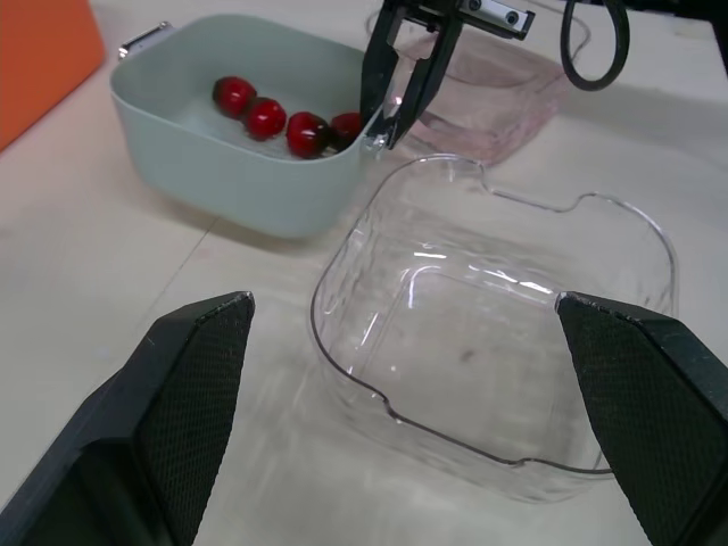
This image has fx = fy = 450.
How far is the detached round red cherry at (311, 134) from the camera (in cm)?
31.4
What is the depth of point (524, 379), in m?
0.249
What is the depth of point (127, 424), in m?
0.055
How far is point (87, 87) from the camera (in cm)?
41.1
